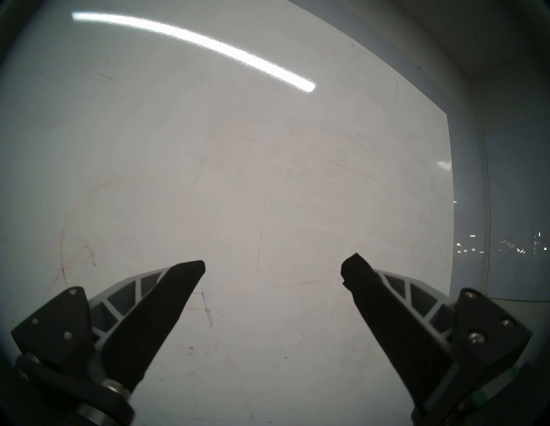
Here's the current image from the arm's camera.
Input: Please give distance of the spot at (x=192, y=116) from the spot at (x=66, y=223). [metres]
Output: 0.169 m
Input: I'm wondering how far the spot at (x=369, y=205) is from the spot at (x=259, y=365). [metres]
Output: 0.267 m
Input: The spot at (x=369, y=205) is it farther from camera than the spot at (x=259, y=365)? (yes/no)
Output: Yes
